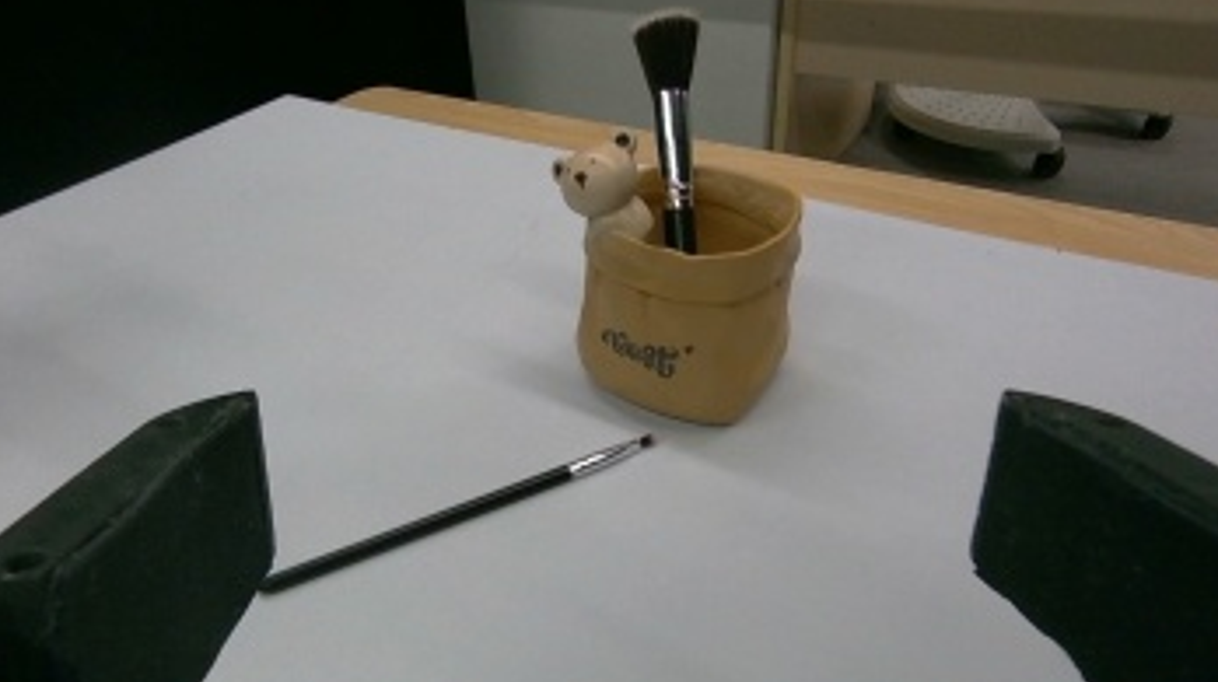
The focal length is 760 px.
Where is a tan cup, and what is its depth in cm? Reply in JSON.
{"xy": [684, 320], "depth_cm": 26.5}
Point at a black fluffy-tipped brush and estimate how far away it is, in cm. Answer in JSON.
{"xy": [663, 29], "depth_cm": 28.6}
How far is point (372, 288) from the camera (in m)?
0.402
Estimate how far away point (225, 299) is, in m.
0.408
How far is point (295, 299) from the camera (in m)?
0.401
